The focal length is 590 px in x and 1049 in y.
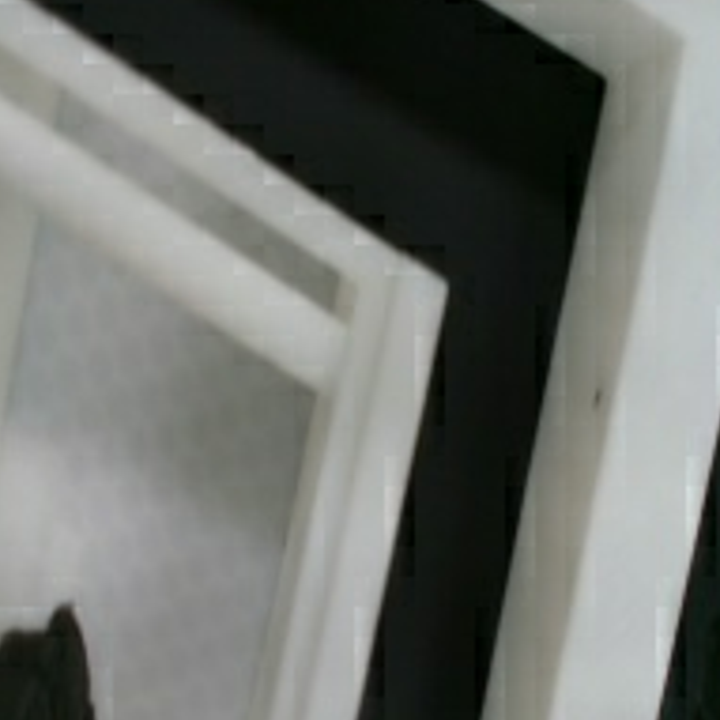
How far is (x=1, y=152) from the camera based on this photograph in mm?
76

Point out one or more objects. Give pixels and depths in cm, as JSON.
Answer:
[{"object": "black table", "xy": [499, 397], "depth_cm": 13.7}]

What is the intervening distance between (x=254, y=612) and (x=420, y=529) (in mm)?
39

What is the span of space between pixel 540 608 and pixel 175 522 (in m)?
0.080

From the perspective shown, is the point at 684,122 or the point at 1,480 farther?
the point at 1,480

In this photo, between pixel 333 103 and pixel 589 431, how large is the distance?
0.215 ft

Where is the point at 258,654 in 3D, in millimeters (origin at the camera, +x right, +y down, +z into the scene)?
(-23, 38, 136)

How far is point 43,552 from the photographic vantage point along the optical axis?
5.18 inches

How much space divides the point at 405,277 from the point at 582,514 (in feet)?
0.174

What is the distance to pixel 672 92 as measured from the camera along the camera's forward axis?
10.8 centimetres

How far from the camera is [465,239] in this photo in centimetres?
13.4

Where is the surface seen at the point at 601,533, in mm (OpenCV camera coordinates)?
(45, 18, 110)

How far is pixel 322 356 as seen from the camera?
0.082 meters

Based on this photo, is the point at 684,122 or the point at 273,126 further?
the point at 273,126

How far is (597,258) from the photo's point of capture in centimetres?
12.5

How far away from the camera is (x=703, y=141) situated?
0.107m

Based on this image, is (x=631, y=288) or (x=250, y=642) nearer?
(x=631, y=288)

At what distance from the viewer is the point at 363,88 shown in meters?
0.130
